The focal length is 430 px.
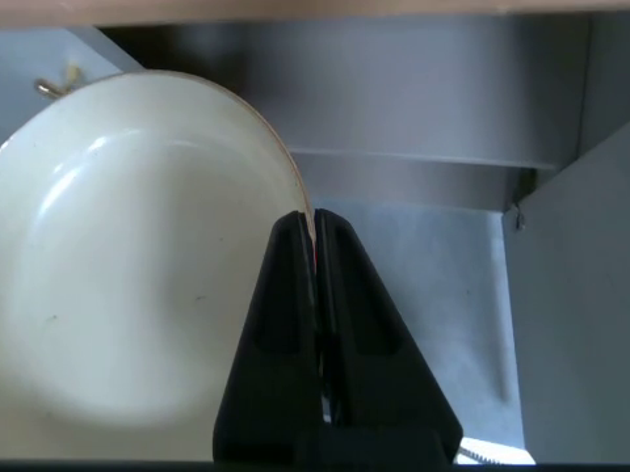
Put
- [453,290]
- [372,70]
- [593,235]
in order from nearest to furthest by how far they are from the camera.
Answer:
[593,235] < [372,70] < [453,290]

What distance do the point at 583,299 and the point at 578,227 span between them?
0.238 ft

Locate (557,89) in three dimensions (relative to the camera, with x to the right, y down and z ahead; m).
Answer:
(0.282, -0.172, 0.524)

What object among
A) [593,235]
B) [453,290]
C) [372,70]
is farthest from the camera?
[453,290]

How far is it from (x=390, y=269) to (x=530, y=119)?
0.457 meters

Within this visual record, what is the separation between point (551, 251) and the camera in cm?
53.7

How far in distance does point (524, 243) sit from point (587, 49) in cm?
26.3

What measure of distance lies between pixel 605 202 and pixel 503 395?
1.917 ft

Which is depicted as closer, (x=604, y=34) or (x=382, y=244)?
(x=604, y=34)

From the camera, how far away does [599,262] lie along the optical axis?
16.08 inches

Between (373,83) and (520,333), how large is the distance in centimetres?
43.9

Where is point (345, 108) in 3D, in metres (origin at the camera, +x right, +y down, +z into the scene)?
(0.041, -0.173, 0.587)

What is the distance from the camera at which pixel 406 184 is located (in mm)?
816

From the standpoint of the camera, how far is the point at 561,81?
52.4cm

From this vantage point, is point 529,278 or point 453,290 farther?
point 453,290

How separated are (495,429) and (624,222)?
0.635 m

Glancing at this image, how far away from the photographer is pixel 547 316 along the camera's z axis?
0.555 metres

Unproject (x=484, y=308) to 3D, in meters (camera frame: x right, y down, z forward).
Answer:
(0.333, 0.144, 0.873)

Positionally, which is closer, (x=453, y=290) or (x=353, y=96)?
(x=353, y=96)

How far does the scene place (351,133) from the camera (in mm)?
581

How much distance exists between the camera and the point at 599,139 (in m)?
0.449

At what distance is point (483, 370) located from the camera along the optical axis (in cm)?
87.1

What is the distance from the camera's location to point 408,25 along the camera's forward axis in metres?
0.575
